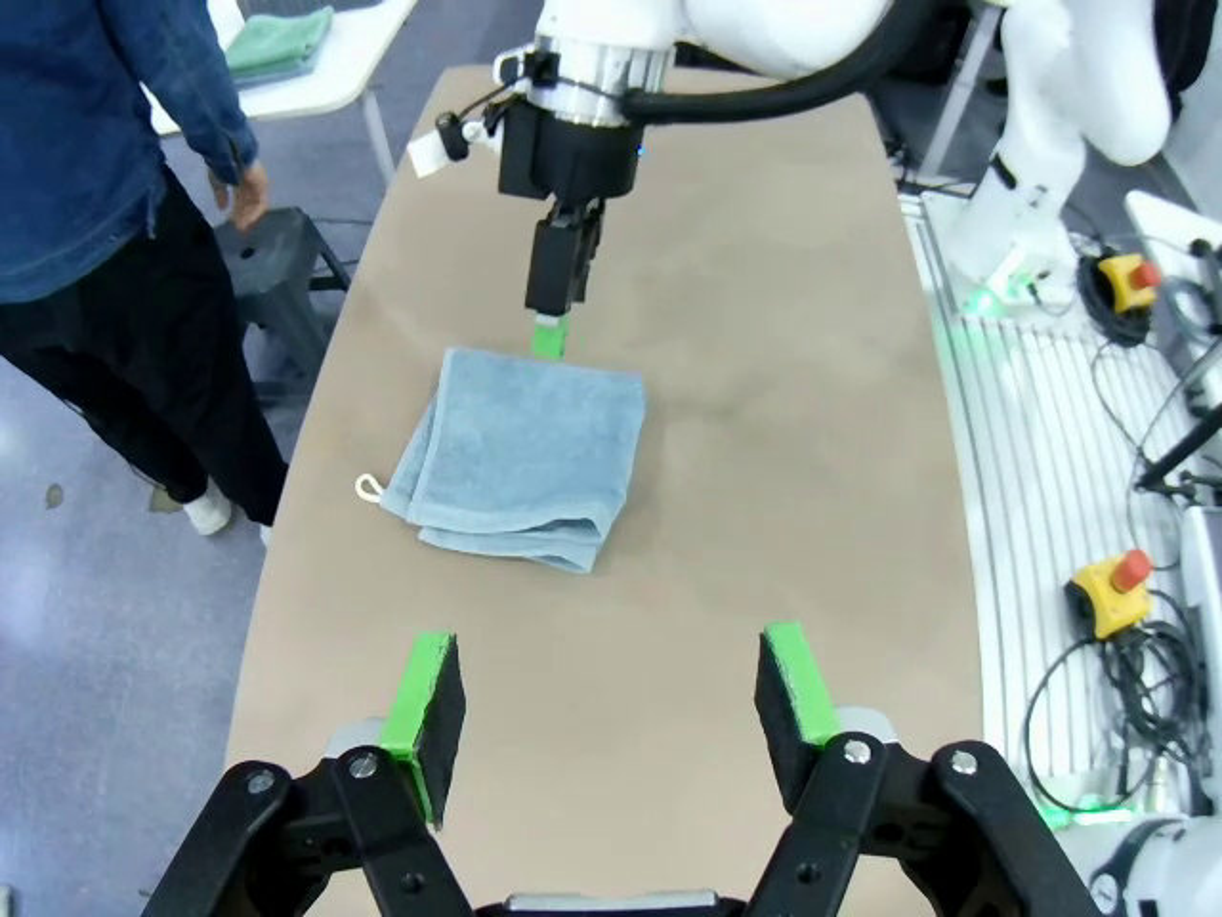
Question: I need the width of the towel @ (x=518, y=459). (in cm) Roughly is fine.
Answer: Best guess: 19 centimeters.

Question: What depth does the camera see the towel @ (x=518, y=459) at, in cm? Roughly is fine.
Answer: I'd say 58 centimeters.

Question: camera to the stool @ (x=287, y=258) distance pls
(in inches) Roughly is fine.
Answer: The stool @ (x=287, y=258) sits about 52 inches away.

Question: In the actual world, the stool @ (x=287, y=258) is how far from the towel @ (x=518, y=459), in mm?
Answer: ~1057 millimeters

